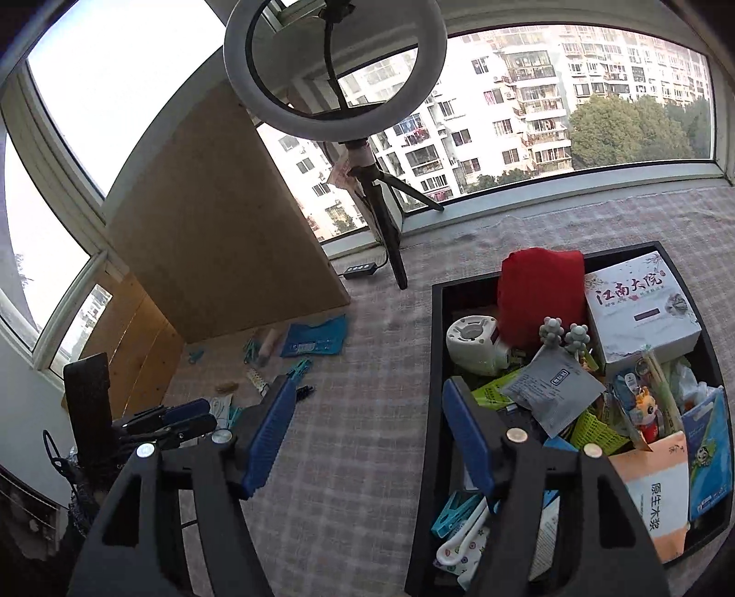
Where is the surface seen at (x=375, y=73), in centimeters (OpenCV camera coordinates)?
(1.0, -33.9, 30.9)

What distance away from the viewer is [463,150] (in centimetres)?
40.5

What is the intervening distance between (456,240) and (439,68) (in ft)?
0.929

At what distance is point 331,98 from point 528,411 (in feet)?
1.487

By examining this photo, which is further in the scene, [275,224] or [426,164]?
[426,164]

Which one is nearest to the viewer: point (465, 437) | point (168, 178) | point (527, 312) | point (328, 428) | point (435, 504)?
point (465, 437)

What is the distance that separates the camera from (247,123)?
0.301 meters

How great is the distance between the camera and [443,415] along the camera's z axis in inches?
9.46

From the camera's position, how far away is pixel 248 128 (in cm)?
30.5

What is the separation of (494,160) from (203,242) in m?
0.536

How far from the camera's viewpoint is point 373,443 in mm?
296

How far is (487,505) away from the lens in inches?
6.79

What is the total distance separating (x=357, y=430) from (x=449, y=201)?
40.9 cm

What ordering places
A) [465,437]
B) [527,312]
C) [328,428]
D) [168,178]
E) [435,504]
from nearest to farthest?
[465,437], [435,504], [527,312], [328,428], [168,178]

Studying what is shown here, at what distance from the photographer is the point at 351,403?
0.344 metres

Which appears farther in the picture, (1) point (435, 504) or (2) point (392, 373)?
(2) point (392, 373)

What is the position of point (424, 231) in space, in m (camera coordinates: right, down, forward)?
(0.100, -0.133, 0.488)

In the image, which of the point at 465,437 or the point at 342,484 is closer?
the point at 465,437

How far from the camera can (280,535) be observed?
256 millimetres

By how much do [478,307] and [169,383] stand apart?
2.506 feet

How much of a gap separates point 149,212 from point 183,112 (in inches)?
9.22

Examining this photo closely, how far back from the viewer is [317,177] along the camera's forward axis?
478 millimetres

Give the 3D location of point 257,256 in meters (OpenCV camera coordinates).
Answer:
(-0.183, -0.082, 0.439)
